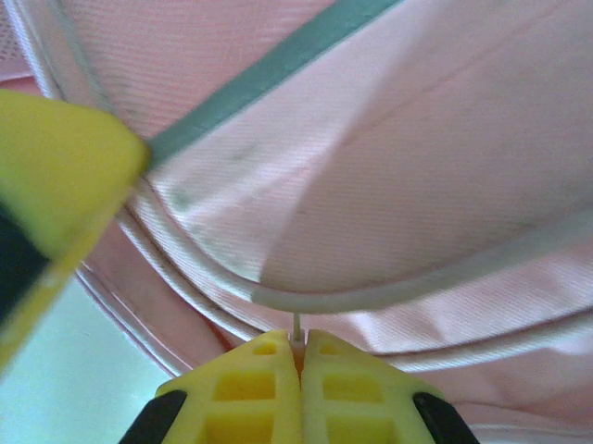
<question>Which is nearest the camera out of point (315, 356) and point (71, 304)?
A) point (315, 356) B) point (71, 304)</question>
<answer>A)</answer>
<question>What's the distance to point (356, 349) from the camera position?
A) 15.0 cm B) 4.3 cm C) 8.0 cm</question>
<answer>C)</answer>
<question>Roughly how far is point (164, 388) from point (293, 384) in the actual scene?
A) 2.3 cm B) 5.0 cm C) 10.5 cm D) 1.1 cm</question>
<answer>A)</answer>
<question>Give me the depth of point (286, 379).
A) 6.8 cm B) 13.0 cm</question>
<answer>A)</answer>
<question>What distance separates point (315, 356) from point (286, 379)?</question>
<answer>1.1 cm</answer>
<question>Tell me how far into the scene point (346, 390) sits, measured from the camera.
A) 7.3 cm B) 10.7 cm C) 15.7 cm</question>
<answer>A)</answer>
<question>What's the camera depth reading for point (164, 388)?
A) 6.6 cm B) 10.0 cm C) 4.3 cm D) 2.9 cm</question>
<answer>A)</answer>
